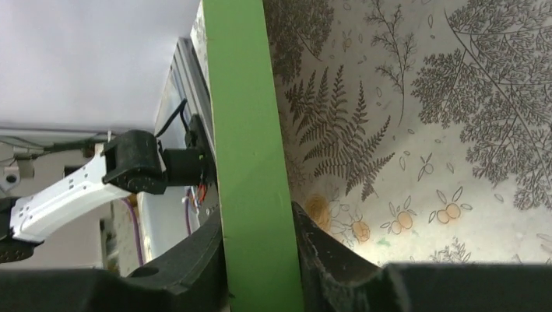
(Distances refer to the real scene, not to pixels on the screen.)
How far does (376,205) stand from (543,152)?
0.115 m

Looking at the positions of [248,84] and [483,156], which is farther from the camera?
[483,156]

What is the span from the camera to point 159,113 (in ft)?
2.741

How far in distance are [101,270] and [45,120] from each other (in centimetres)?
86.8

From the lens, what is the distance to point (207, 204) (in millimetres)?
539

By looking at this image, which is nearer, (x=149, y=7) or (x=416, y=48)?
(x=416, y=48)

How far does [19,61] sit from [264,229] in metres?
0.738

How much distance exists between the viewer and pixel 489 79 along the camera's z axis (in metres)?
0.200

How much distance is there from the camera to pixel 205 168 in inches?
21.06

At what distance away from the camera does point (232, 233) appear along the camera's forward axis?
0.319 ft

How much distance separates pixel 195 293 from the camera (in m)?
0.060

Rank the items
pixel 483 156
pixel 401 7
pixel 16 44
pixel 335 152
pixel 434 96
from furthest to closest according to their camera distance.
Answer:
pixel 16 44
pixel 335 152
pixel 401 7
pixel 434 96
pixel 483 156

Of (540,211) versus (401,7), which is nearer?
(540,211)

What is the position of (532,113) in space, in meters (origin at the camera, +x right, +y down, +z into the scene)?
(0.136, -0.023, 0.182)

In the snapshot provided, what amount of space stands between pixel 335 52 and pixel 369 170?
11.2 cm

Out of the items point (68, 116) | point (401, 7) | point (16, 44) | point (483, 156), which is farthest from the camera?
point (68, 116)

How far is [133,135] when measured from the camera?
47.8 centimetres

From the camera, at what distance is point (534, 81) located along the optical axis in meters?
0.182

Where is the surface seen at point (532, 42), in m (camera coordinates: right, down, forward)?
(0.136, -0.060, 0.183)

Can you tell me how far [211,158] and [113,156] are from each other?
0.473 ft

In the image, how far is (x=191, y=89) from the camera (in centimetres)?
63.0

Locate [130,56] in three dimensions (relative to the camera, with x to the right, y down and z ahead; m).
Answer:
(-0.306, -0.209, 0.699)

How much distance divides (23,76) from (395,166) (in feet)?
2.376
